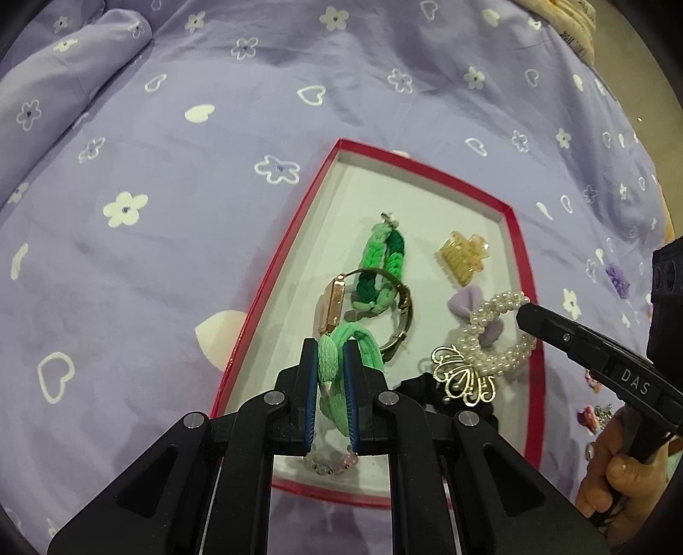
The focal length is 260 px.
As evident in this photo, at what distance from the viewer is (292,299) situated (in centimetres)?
17.3

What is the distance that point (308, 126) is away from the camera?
25.9 centimetres

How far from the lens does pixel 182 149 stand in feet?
0.689

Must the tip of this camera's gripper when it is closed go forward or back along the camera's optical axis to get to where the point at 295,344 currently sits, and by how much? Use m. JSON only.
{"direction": "forward", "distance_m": 0.027}

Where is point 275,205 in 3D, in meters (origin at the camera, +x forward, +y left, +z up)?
(0.202, 0.043, 0.061)

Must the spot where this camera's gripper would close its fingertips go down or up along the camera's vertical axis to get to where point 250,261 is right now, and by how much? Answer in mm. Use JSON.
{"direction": "up", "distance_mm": 48}

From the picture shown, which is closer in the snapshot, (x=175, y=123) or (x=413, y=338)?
(x=413, y=338)

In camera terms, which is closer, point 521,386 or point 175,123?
point 521,386

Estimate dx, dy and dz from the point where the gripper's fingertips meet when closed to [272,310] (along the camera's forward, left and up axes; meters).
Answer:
(0.034, 0.036, 0.016)

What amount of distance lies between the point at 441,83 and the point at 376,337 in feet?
1.298

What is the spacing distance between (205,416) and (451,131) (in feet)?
1.329

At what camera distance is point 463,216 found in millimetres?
254

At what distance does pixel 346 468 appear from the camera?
12.2 cm

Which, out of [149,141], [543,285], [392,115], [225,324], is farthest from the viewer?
[392,115]

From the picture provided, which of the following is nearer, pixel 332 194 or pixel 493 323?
pixel 493 323

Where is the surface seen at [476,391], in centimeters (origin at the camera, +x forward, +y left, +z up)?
(13.6, -9.1, -6.9)

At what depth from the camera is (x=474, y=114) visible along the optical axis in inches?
12.55

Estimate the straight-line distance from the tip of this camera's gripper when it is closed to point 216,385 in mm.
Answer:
68

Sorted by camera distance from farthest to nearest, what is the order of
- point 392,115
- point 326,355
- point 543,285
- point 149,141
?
point 392,115 → point 543,285 → point 149,141 → point 326,355

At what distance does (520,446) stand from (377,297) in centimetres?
16.6

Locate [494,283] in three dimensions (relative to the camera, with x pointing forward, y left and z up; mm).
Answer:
(215, -156, -2)

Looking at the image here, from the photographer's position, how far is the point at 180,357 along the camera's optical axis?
134 millimetres

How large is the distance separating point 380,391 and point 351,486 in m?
0.087

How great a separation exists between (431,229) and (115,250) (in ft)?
0.895

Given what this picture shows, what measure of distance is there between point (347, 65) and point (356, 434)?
401mm

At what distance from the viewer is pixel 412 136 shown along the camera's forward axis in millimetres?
288

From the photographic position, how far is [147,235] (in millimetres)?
164
